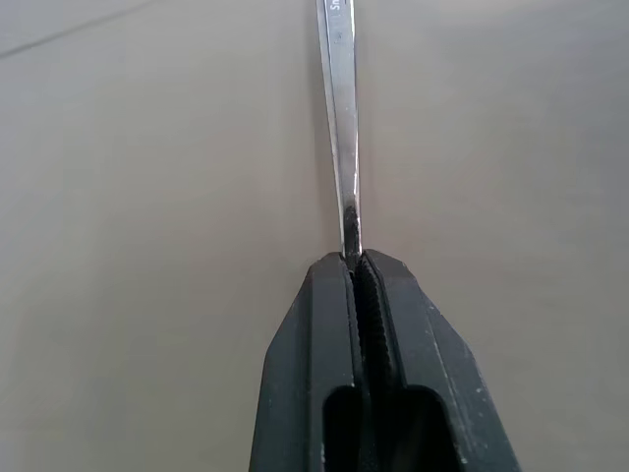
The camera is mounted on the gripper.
As seen in the photo, which lies farther from the camera: point (379,31) or point (485,400)? -> point (379,31)
Is point (382,199) nearer to the point the photo was taken from than point (377,452)? Answer yes or no. -> No.
depth from camera for the spot at pixel (339,118)
(Unit: cm) -> 11.2
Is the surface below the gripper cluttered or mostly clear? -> Mostly clear
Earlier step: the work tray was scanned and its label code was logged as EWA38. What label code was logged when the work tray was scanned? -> The work tray's label code was logged as EWA38.
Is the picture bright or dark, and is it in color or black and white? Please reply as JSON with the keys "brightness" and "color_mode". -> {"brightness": "bright", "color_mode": "color"}
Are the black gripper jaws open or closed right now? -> Closed, or nearly so
